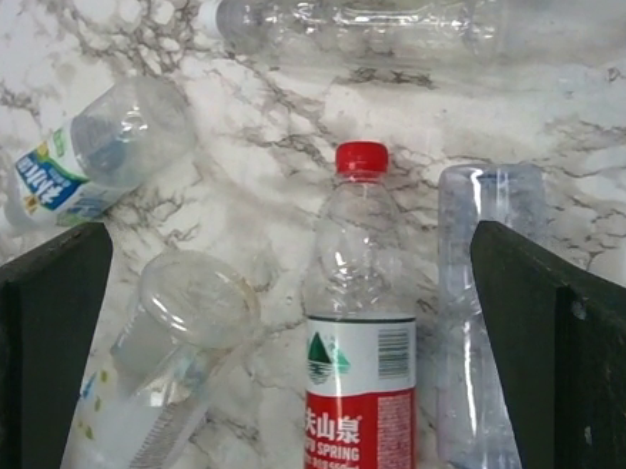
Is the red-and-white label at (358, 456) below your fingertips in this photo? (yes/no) Yes.
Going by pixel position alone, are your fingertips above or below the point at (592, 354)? Above.
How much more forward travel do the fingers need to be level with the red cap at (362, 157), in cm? About 15 cm.
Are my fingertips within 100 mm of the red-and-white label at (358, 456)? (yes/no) No.
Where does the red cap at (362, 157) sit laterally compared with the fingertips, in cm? Right by 4 cm.
